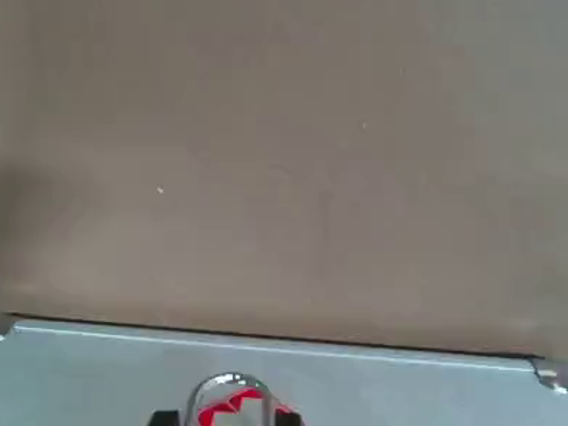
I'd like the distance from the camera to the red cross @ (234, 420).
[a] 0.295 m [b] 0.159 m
b
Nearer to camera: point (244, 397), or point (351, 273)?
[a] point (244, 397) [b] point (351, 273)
a
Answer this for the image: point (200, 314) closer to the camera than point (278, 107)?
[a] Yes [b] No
b
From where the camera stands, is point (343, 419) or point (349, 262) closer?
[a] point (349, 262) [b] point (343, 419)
b
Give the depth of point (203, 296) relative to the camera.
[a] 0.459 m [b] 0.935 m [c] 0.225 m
c
